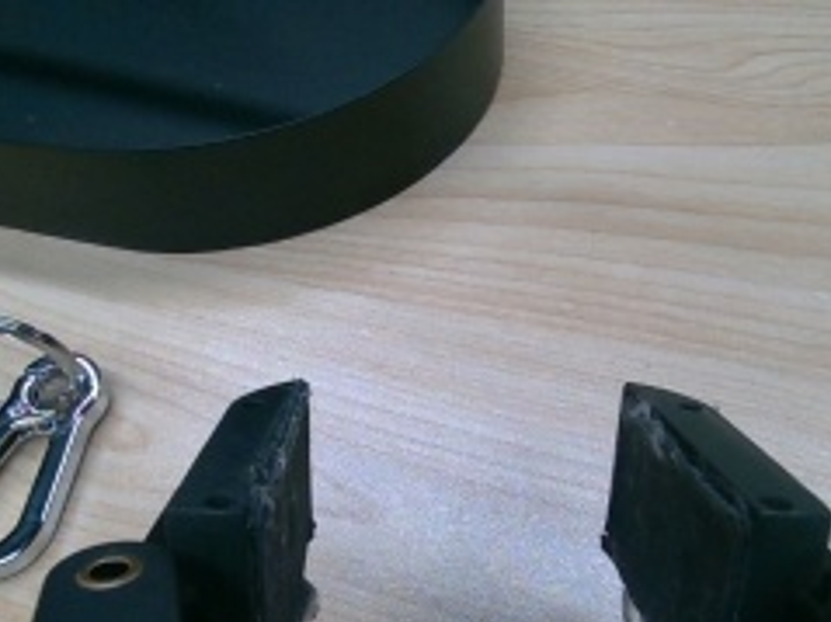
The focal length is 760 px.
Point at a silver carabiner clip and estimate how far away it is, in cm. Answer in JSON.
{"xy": [57, 401], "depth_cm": 15.4}
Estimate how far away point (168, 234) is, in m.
0.177
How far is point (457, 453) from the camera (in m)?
0.145
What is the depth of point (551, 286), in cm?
16.6
